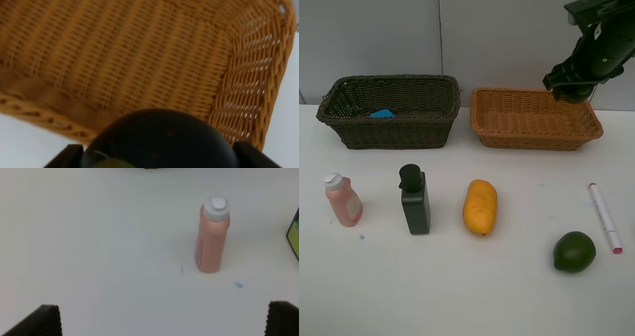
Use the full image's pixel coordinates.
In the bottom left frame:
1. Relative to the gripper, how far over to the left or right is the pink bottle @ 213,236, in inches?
right 2.5 in
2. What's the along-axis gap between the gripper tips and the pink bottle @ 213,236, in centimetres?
22.6 cm
